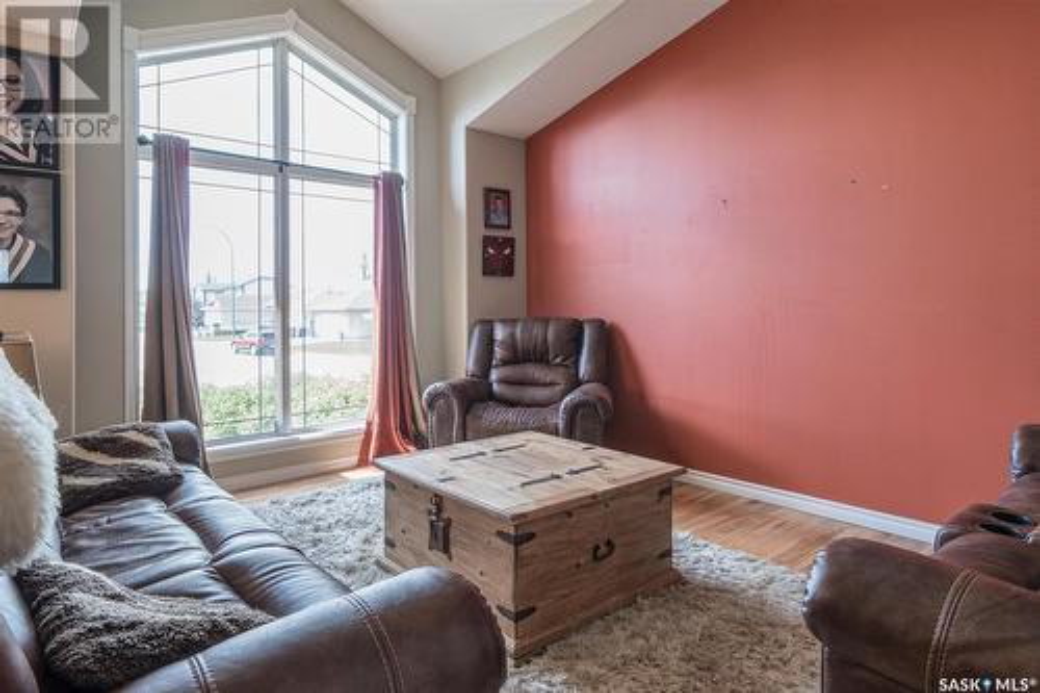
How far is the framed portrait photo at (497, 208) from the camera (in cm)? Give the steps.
Opposite edges: (497, 187), (497, 229)
True size ~ 32.7 cm
Size in pixels = 229 - 187 = 42 px
Focal length ~ 600 px
Distance = focal length * true size / size in pixels = 600 * 32.7 / 42 = 467.1 cm
